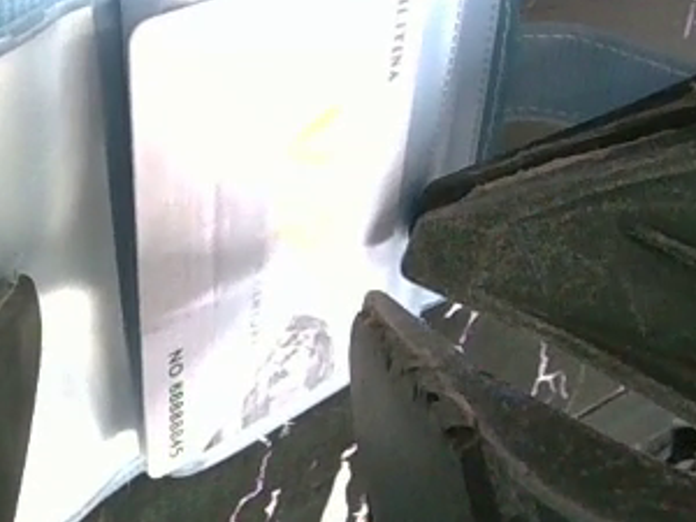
The range from the camera to pixel column 300, row 196 is 160 mm.
Seen from the camera, pixel column 625, row 374 lies at a depth of 163 mm.
Of pixel column 523, row 309 and pixel column 423, row 365, the lower depth value goes to pixel column 423, row 365.
Pixel column 237, row 488 lies at roughly 218 mm from the camera.
From where the picture was taken, pixel column 493, row 479 is about 84 mm away.
The distance between the camera and pixel column 131, row 228 comes out to 140 mm.
The distance of pixel column 300, row 196 from pixel column 237, row 488 is about 84 mm.
